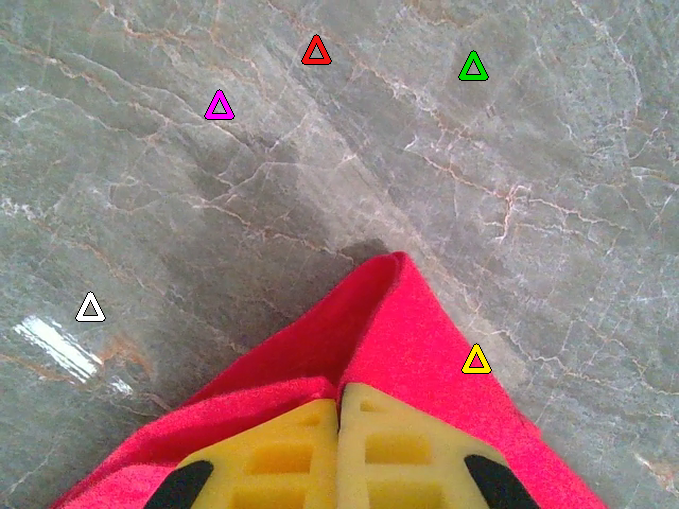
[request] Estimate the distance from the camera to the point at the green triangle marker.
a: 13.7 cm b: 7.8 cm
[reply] a
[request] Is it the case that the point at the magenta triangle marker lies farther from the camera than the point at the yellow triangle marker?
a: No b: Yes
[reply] a
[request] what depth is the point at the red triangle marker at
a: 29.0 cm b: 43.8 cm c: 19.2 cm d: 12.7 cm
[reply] d
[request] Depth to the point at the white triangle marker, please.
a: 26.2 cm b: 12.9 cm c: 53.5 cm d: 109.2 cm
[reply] b
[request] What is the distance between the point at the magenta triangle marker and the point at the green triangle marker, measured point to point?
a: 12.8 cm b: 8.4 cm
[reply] b
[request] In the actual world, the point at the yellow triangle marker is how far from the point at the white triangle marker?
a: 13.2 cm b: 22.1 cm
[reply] a
